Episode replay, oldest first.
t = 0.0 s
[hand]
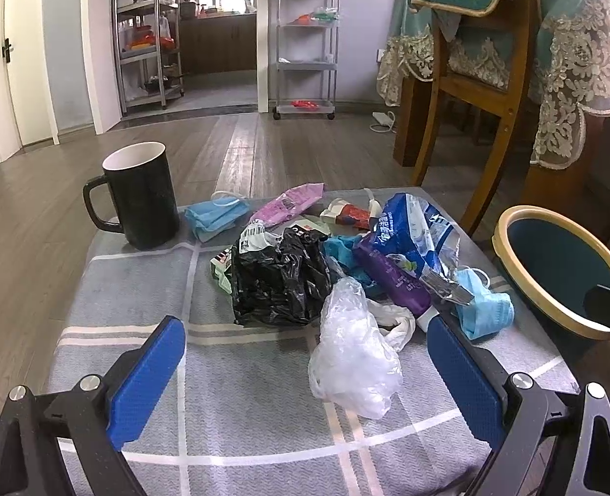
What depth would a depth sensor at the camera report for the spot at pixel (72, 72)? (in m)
~1.27 metres
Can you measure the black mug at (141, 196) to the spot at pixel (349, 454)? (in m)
~0.32 metres
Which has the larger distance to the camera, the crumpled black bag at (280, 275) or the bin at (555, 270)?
the bin
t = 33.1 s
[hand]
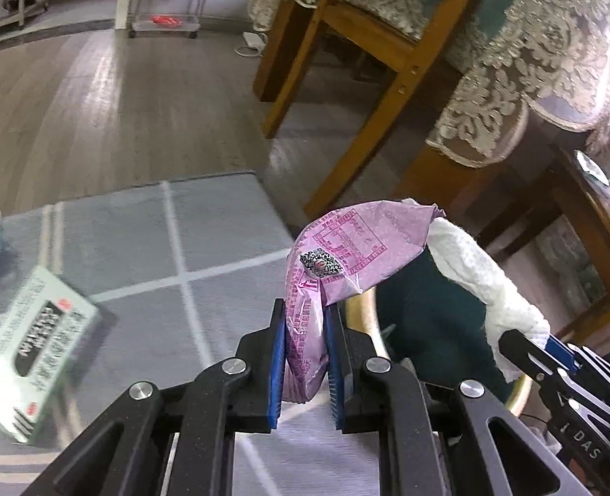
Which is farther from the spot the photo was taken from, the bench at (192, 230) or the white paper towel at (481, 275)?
the bench
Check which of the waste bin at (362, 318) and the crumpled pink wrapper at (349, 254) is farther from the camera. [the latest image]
the waste bin
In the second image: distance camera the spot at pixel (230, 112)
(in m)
~0.81 metres
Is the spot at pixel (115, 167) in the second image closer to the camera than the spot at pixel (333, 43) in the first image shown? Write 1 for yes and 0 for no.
1
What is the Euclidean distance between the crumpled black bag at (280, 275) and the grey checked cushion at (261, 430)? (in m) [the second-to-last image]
~0.12 metres
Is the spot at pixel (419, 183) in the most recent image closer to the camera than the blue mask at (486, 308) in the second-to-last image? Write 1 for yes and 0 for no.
0
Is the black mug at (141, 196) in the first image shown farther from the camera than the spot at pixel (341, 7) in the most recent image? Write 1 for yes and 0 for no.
0
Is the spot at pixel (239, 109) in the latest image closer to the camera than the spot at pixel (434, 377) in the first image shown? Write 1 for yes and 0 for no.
0
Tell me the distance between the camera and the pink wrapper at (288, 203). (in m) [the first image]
~0.37 metres
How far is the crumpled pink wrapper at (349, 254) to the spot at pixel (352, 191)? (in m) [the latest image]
~0.69 metres
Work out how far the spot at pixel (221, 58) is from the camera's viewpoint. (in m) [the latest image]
~1.02 metres
